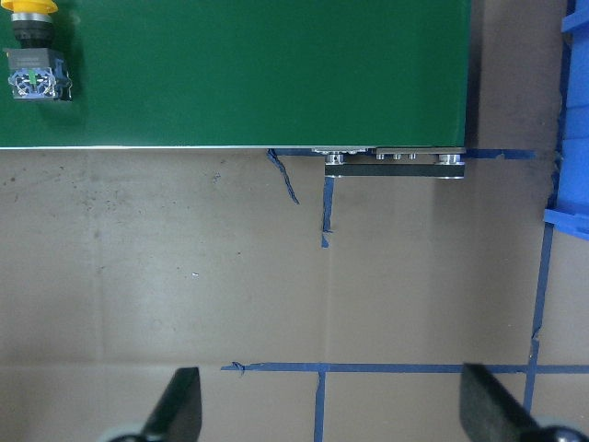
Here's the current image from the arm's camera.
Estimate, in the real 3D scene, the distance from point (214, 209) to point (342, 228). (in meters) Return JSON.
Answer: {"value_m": 0.137}
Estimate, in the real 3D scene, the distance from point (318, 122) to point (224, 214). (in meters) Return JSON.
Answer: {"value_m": 0.149}
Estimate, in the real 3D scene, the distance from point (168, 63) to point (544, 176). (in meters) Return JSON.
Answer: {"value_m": 0.388}
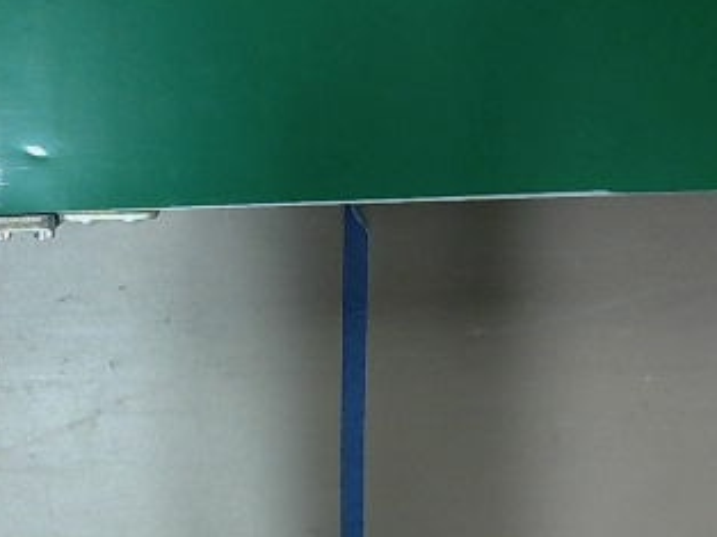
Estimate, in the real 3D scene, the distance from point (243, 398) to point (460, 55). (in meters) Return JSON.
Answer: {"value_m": 0.176}
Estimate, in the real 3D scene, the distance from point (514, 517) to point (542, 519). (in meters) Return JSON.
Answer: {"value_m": 0.012}
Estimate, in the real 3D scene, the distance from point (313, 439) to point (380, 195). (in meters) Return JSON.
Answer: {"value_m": 0.138}
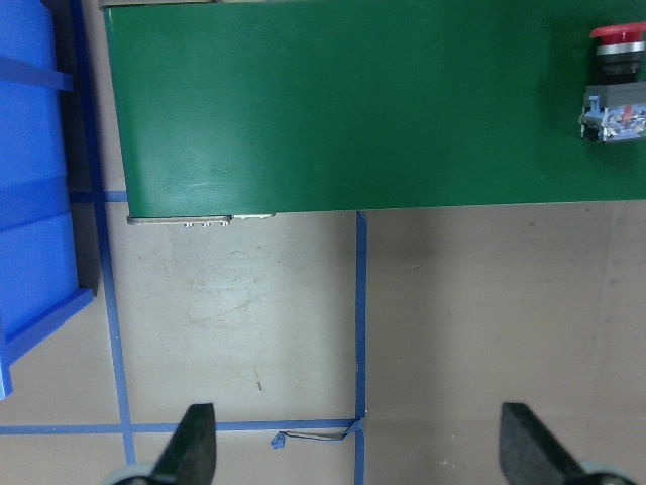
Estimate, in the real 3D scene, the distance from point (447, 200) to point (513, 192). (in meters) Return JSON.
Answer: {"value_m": 0.051}
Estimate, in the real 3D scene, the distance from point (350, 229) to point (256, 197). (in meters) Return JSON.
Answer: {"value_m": 0.113}
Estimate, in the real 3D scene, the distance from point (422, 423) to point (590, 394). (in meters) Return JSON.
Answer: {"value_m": 0.177}
